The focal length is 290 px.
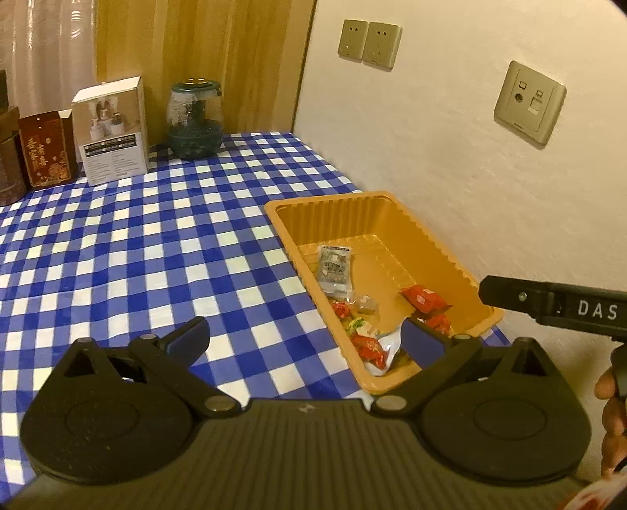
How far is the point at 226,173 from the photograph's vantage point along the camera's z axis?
0.557m

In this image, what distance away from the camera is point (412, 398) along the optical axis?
61 millimetres

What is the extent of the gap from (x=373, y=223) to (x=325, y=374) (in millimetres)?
268

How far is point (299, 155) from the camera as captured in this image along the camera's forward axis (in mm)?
669

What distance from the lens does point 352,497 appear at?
3.5cm

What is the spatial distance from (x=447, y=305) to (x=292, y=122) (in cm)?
64.1

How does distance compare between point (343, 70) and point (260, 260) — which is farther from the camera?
point (343, 70)

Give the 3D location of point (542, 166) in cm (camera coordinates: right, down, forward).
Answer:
(29.4, -10.0, 26.2)

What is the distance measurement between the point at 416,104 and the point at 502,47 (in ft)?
0.604

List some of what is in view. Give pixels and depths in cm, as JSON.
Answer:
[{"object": "tray", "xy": [375, 203], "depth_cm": 45.4}, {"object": "table", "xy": [137, 244], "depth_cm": 37.9}]

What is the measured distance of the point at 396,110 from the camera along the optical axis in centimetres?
45.6

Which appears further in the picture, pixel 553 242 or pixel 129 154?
pixel 129 154

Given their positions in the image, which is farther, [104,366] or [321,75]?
[321,75]

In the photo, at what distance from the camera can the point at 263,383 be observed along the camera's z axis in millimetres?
266

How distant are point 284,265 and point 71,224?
378mm

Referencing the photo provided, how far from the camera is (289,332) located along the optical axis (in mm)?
317

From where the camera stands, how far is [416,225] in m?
0.408

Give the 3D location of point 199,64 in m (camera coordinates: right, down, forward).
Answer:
(-0.241, -0.417, 0.542)
